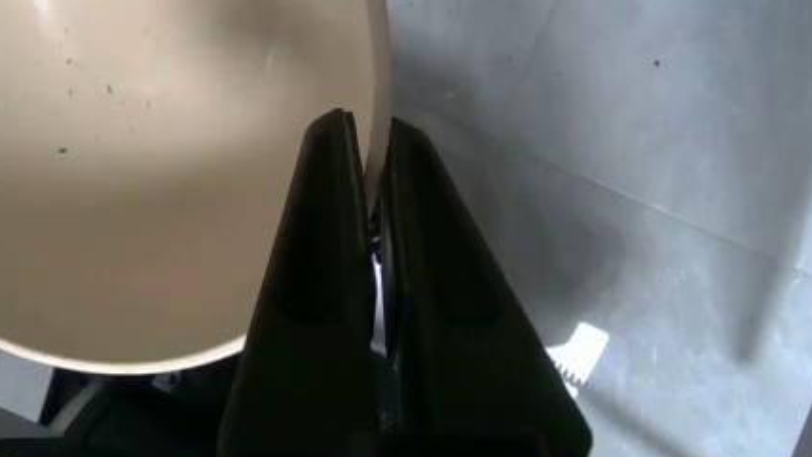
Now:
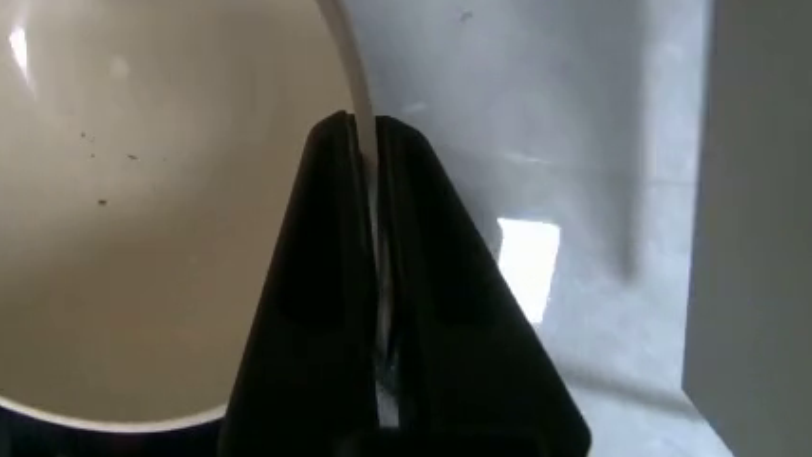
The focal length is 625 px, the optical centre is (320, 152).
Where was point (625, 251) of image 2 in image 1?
[748, 334]
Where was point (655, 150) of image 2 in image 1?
[809, 243]
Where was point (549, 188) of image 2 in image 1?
[689, 249]
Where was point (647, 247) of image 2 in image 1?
[772, 336]
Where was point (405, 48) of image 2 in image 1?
[588, 78]
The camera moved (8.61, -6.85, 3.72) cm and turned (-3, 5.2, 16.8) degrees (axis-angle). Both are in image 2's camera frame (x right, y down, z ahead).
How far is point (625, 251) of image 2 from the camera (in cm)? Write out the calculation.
Match in image 1: (748, 334)
Lens distortion: small
Without the rotation = (748, 334) rotated by (3, -5.2, -16.8) degrees = (694, 176)
Parallax in y = 176 − 251 = -75 px
Pixels from centre = 176 − 152 = 24 px
Depth = (focal length × move down − pixels from centre × move ahead) / parallax = (625 × (-6.85) − 24 × 3.72) / (-75) = (-4281.25 − 89.28) / (-75) = -4370.53 / (-75) = 58.3 cm
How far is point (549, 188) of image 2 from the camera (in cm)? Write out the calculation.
Match in image 1: (689, 249)
Lens distortion: small
Without the rotation = (689, 249) rotated by (3, -5.2, -16.8) degrees = (623, 115)
Parallax in x = 623 − 549 = 74 px
Pixels from centre = 623 − 320 = 303 px
Depth = (focal length × move right − pixels from centre × move ahead) / parallax = (625 × 8.61 − 303 × 3.72) / 74 = (5381.25 − 1127.16) / 74 = 4254.09 / 74 = 57.5 cm
